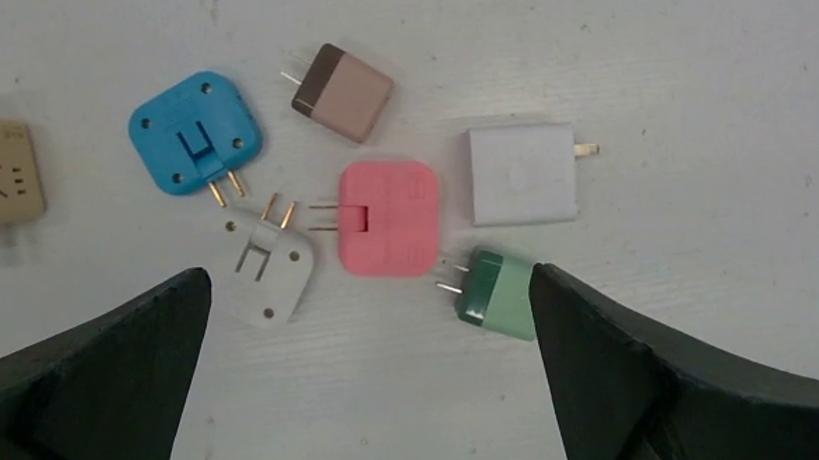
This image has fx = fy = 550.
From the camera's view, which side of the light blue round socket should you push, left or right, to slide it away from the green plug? Right.
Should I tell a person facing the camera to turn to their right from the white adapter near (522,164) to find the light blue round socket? Yes.
